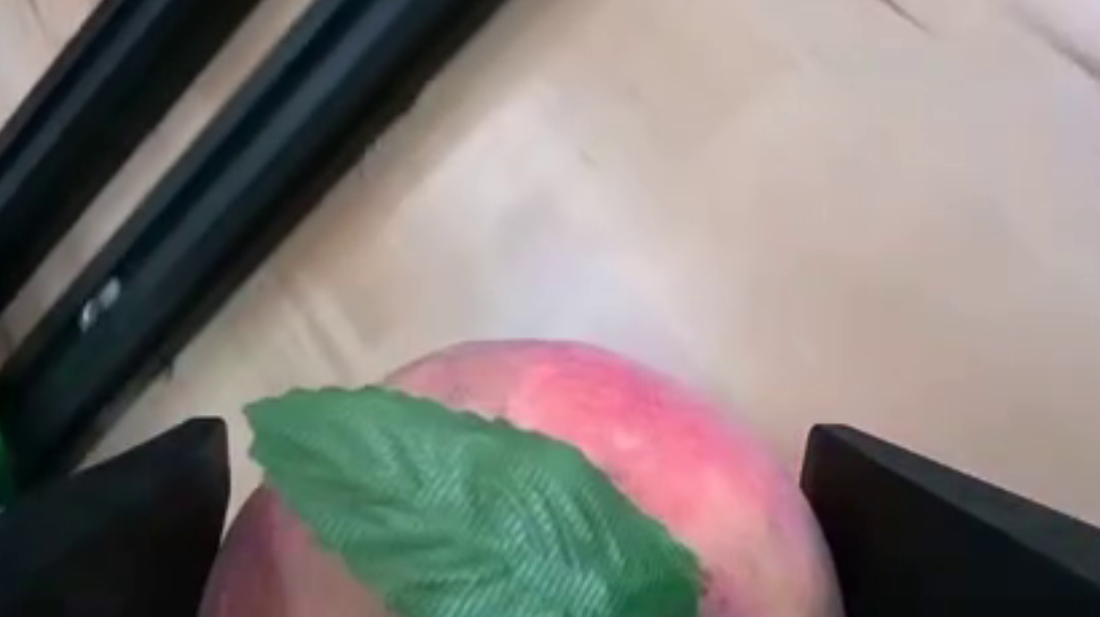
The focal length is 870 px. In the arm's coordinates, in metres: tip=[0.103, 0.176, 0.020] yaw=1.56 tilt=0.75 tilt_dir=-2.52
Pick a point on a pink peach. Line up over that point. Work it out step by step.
Pink peach: at (505, 575)
Where the gripper would land: (536, 464)
Offset right in the image ≈ 0.011 m (measured parallel to the ground, though from here the point appears left of the landing spot)
Offset up in the image ≈ -0.012 m
Image right, in the arm's axes = (cos(yaw), sin(yaw)) = (cos(1.56), sin(1.56)) = (0.011, 1.000)
Image up, in the arm's axes = (-sin(yaw), cos(yaw)) = (-1.000, 0.011)
Move = offset right * image right + offset up * image up = 0.011 * (0.011, 1.000) + (-0.012) * (-1.000, 0.011) = (0.012, 0.011) m
Goal = tip + move = (0.103, 0.176) + (0.012, 0.011) = (0.115, 0.187) m
Length of the move = sqrt(0.012^2 + 0.011^2) = 0.016 m
Lined up before the move (within 0.02 m)? 0.016 < 0.02, so yes
